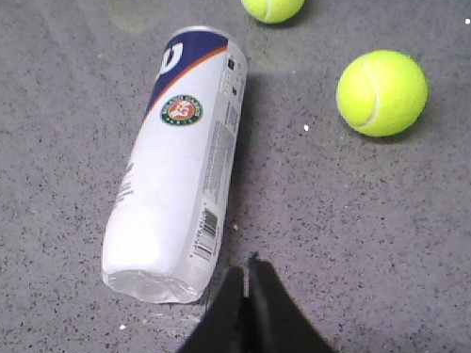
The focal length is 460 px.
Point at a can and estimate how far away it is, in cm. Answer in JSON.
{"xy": [163, 234], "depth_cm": 26.0}
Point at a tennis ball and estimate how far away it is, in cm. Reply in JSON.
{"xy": [382, 87], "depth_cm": 32.8}
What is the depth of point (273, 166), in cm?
36.4
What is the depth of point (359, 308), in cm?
29.0
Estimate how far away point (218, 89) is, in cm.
32.6
